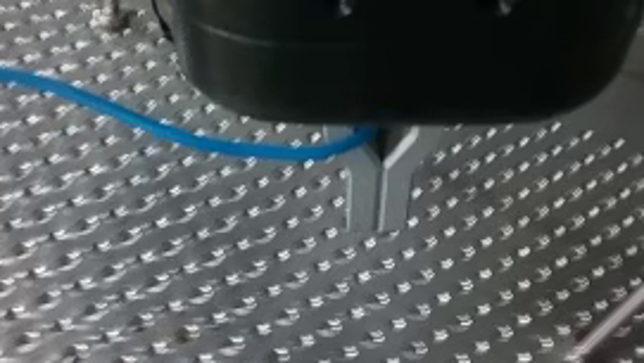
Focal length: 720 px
1. From the camera's point of view, is the spot at pixel (x=15, y=209) or the spot at pixel (x=324, y=164) farther away?
Comparing the spot at pixel (x=15, y=209) and the spot at pixel (x=324, y=164), the more distant object is the spot at pixel (x=324, y=164).
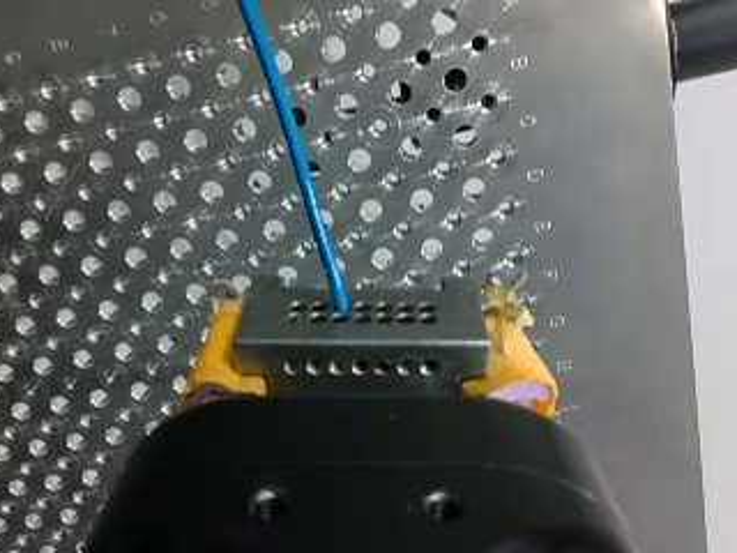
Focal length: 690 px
2. From the camera's point of view, is the spot at pixel (x=475, y=369) or the spot at pixel (x=606, y=215) farther away?
Comparing the spot at pixel (x=475, y=369) and the spot at pixel (x=606, y=215), the more distant object is the spot at pixel (x=606, y=215).
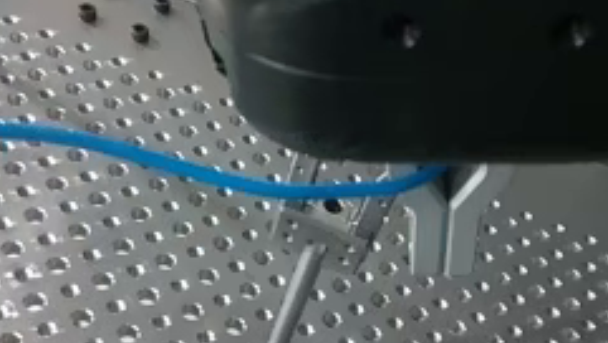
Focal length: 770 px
3. From the camera's point of view, is the spot at pixel (x=152, y=69) or the post at (x=291, y=313) farther away?
Comparing the spot at pixel (x=152, y=69) and the post at (x=291, y=313), the more distant object is the spot at pixel (x=152, y=69).
